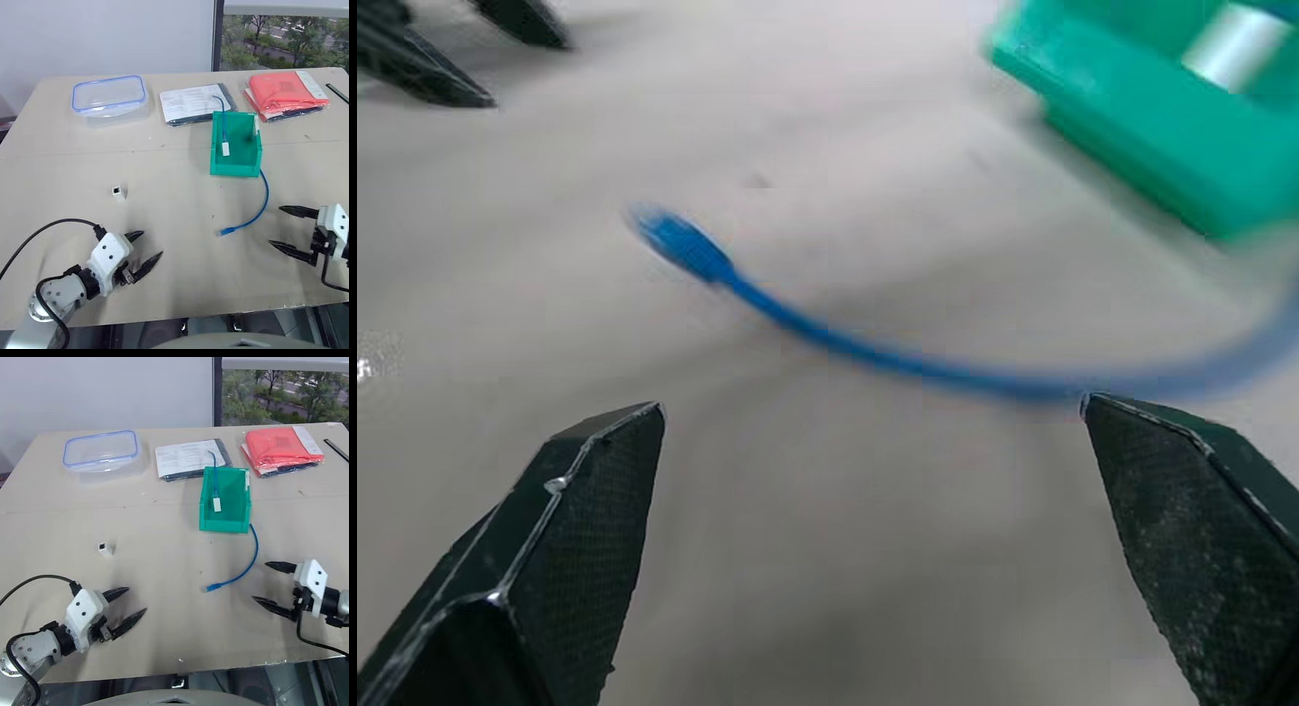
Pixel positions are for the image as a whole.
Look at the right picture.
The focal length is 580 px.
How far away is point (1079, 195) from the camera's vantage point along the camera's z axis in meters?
0.183

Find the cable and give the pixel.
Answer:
[845, 341]

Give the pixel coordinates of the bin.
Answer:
[1135, 101]

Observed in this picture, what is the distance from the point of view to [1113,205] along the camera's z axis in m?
0.179

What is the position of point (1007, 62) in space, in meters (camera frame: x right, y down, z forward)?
(0.066, -0.103, 0.203)

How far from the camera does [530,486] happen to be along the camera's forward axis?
0.068 meters

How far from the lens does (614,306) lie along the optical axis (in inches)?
5.70

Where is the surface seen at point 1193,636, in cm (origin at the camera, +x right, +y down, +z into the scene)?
(4.5, 3.4, 7.0)

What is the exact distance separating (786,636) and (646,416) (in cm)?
4.0

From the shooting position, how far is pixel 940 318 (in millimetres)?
145

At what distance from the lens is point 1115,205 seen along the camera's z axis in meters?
0.179

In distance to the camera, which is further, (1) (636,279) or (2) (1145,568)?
(1) (636,279)

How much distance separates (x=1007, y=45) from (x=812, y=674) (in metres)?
0.203

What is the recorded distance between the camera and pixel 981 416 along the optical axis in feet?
0.404

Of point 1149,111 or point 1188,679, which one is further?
point 1149,111

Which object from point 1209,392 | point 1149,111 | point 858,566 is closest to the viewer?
point 858,566

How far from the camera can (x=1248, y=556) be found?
62mm

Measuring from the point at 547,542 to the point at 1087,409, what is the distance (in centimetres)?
8.4

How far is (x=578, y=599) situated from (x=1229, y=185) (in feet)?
0.580
